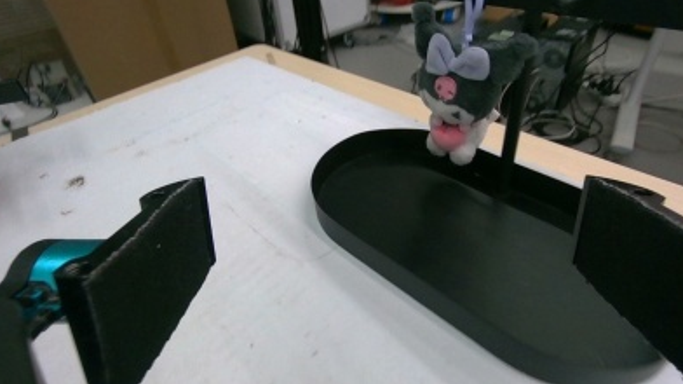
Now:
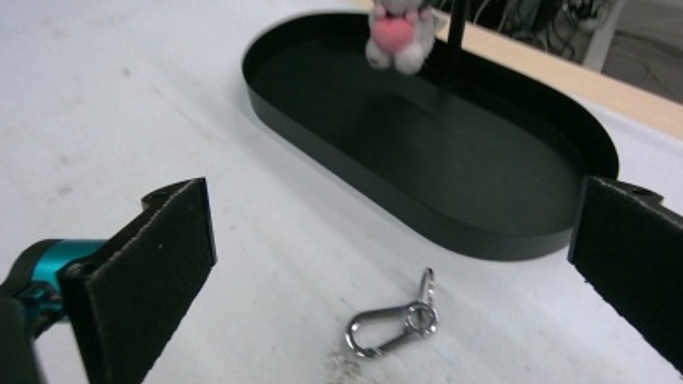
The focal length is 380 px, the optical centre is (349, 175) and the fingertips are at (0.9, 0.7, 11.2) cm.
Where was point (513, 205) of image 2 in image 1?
[589, 326]
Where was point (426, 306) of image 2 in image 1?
out of view
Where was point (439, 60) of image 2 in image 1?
[493, 172]
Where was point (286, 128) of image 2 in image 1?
[353, 245]
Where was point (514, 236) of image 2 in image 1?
[600, 368]
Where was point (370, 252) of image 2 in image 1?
[453, 381]
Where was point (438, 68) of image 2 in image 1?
[491, 180]
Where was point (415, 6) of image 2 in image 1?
[467, 123]
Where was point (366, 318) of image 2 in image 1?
out of view
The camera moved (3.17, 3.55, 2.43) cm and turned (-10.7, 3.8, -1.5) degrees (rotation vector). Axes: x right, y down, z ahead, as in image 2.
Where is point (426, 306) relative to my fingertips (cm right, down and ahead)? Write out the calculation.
In image 1: out of view, so can't triangulate
Estimated depth ≈ 20.1 cm
Right of the camera = (x - centre x) × depth / focal length = (426 - 349) × 20.1 / 380 = 4.1 cm
Down from the camera = (y - centre y) × depth / focal length = (306 - 175) × 20.1 / 380 = 6.9 cm
Offset = (right, down, depth) - fingertips = (4.1, 6.9, 20.1) - (0.9, 0.7, 11.2) = (3.2, 6.2, 8.9) cm
Is that point where the fingertips would close? no
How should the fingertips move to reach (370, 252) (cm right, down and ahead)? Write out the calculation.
In image 1: (453, 381)
Lens distortion: small
Corrected for the turn = (453, 381) rotated by (10.7, -3.8, 1.5) degrees = (415, 297)
Shift in x = 415 - 370 = 45 px
Pixels from centre = 415 - 349 = 66 px
Depth = (focal length × move right - pixels from centre × move ahead) / shift = (380 × 3.17 - 66 × 2.43) / 45 = (1204.6 - 160.38) / 45 = 1044.22 / 45 = 23.2 cm
Right of the camera = (x - centre x) × depth / focal length = (370 - 349) × 23.2 / 380 = 1.3 cm
Down from the camera = (y - centre y) × depth / focal length = (252 - 175) × 23.2 / 380 = 4.7 cm
Offset = (right, down, depth) - fingertips = (1.3, 4.7, 23.2) - (0.9, 0.7, 11.2) = (0.4, 4.0, 12.0) cm
Is that point where the fingertips would close? no
